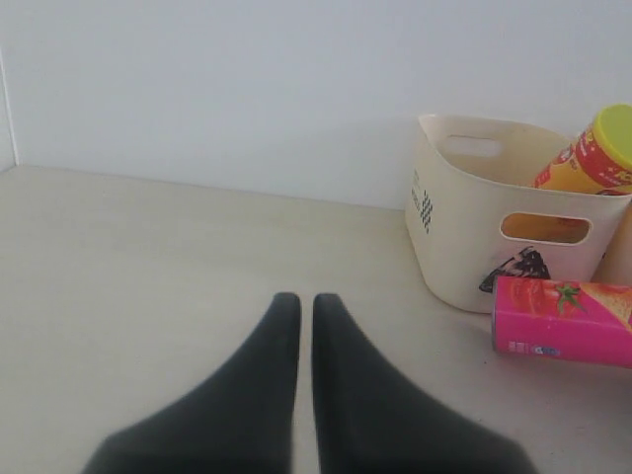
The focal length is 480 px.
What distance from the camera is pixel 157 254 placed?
498 millimetres

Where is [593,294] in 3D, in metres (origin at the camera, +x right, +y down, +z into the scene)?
(0.193, 0.055, 0.339)

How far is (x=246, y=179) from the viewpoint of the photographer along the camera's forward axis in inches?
25.53

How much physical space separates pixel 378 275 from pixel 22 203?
41.0 centimetres

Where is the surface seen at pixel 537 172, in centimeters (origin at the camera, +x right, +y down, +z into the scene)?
(26.8, -5.1, 58.8)

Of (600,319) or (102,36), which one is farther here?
(102,36)

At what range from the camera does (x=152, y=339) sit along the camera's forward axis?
38.7cm

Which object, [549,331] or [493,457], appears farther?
[549,331]

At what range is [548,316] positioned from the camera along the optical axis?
0.335m

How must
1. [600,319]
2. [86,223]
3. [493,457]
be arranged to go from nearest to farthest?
[493,457], [600,319], [86,223]

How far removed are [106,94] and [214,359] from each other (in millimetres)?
389

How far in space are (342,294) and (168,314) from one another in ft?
0.522

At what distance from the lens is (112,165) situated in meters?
0.651

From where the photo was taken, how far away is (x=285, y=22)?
1.794 ft

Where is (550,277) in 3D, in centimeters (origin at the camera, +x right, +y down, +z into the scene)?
(19.1, 5.1, 39.6)

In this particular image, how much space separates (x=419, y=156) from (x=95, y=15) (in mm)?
399

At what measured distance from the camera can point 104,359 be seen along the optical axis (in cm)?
36.3

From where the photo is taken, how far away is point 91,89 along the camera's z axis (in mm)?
600

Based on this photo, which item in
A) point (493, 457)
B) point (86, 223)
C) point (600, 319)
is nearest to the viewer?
point (493, 457)

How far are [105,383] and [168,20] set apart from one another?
1.311ft

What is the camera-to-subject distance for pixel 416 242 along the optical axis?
1.683ft

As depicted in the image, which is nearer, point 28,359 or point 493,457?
point 493,457

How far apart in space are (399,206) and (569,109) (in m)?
0.230
